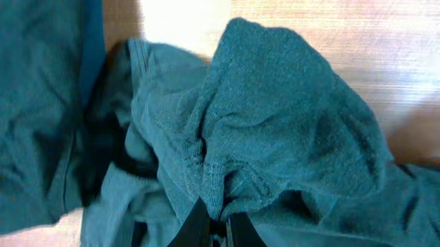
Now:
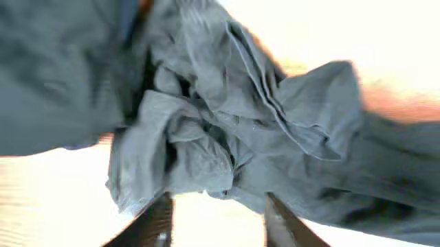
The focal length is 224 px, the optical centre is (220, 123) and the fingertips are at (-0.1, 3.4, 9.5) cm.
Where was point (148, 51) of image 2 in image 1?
[112, 111]
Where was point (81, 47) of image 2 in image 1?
[33, 128]
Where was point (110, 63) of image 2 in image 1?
[67, 139]
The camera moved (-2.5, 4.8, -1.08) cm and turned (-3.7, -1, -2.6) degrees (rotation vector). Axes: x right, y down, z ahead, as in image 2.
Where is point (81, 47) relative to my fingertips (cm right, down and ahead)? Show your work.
In image 1: (33, 128)
Lens distortion: small
Corrected for the turn = (33, 128) rotated by (3.7, 1, 2.6) degrees = (39, 105)
Disparity in y = 105 − 47 = 58 px
Pixels from centre = 105 − 123 = -18 px
Depth = (focal length × move down − pixels from centre × move ahead) / disparity = (224 × 4.8 − (-18) × (-1.08)) / 58 = (1075.2 − 19.44) / 58 = 1055.76 / 58 = 18.2 cm
Right of the camera ≈ -11.4 cm
Down from the camera ≈ -6.3 cm
Offset = (right, down, depth) − fingertips = (-11.4, -6.3, 18.2) − (-0.1, 3.4, 9.5) = (-11.3, -9.7, 8.7) cm
Between the fingers? no
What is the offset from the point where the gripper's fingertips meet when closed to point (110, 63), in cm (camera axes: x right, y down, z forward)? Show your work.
In image 1: (67, 139)
Lens distortion: small
Corrected for the turn = (67, 139) rotated by (3.7, 1, 2.6) degrees = (73, 118)
Disparity in y = 118 − 63 = 55 px
Pixels from centre = 118 − 123 = -5 px
Depth = (focal length × move down − pixels from centre × move ahead) / disparity = (224 × 4.8 − (-5) × (-1.08)) / 55 = (1075.2 − 5.4) / 55 = 1069.8 / 55 = 19.5 cm
Right of the camera = (x − centre x) × depth / focal length = (110 − 220) × 19.5 / 224 = -9.6 cm
Down from the camera = (y − centre y) × depth / focal length = (63 − 123) × 19.5 / 224 = -5.2 cm
Offset = (right, down, depth) − fingertips = (-9.6, -5.2, 19.5) − (-0.1, 3.4, 9.5) = (-9.5, -8.6, 10.0) cm
Between the fingers? no
